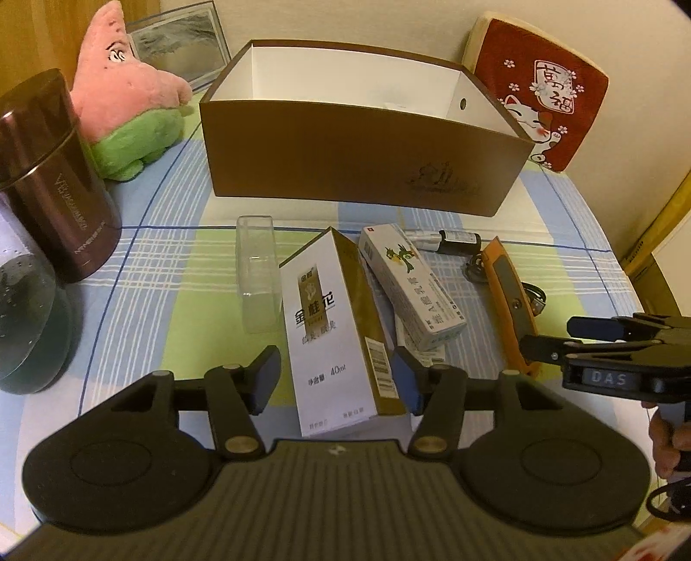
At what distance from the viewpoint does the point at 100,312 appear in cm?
24.0

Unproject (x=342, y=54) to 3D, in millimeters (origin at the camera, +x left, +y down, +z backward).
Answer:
(-9, -334, -406)

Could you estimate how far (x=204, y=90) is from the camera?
0.496 metres

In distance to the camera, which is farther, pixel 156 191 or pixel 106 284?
pixel 156 191

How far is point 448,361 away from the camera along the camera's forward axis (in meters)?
0.256

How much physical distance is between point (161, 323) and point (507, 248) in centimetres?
37.4

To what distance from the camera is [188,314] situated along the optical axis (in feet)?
0.834

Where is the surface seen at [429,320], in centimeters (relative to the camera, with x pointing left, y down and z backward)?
(-6.9, 3.4, -23.2)

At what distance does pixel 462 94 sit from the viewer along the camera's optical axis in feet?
1.401

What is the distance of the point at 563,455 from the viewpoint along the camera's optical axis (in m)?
0.047

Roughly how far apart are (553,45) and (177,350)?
0.621 metres

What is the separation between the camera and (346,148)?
0.953ft

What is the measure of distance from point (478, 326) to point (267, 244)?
20.3 centimetres

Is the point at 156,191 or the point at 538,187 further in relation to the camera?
the point at 538,187

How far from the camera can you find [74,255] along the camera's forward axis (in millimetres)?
232

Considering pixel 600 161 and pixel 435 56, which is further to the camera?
pixel 600 161

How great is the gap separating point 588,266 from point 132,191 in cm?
61.1
